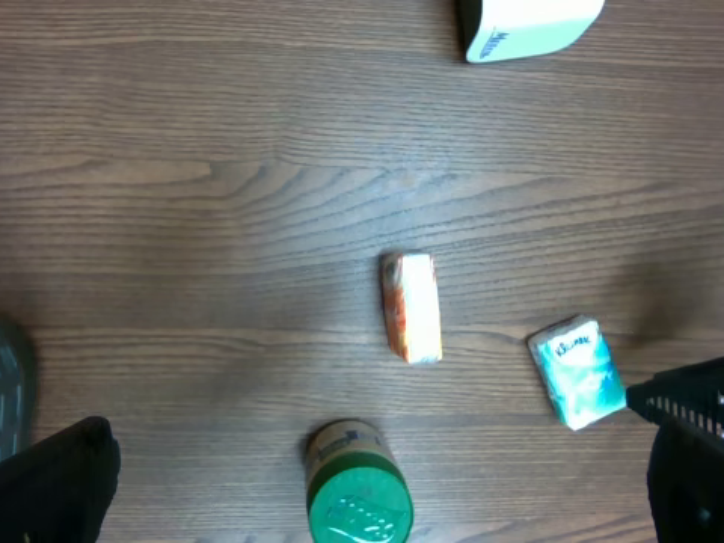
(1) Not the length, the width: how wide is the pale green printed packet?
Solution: 5.2 centimeters
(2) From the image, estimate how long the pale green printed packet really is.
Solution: 7.8 centimeters
